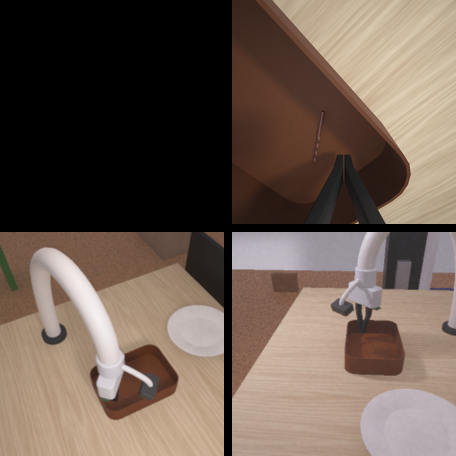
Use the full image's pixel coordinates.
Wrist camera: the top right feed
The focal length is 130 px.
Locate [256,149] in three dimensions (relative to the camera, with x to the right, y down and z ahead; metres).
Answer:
(-0.103, 0.044, 0.154)

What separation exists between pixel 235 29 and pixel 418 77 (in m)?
0.173

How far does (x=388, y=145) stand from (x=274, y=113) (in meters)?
0.127

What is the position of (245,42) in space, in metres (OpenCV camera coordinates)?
(-0.087, -0.062, 0.116)

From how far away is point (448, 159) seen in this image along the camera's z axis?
16.4 centimetres

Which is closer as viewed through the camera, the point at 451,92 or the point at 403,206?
the point at 451,92

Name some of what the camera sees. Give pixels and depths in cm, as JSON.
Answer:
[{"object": "bin", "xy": [290, 124], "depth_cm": 14.3}]

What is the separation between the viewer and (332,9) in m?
0.111

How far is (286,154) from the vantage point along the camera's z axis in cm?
15.6

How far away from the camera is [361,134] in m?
0.148

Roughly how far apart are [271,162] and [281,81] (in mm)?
102

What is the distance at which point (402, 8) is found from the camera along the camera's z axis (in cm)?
11.2

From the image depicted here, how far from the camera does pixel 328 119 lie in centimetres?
14.1

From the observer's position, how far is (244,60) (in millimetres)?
121

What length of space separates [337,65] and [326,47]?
19 millimetres

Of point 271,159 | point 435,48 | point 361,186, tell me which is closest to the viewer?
point 361,186

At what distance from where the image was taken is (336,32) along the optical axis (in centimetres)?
11.7

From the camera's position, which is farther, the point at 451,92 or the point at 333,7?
the point at 451,92
